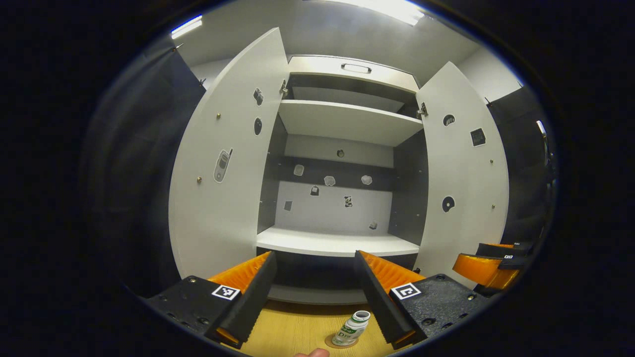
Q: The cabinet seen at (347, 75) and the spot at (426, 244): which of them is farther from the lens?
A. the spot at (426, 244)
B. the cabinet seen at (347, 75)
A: B.
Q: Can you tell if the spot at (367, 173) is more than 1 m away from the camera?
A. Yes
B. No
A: B.
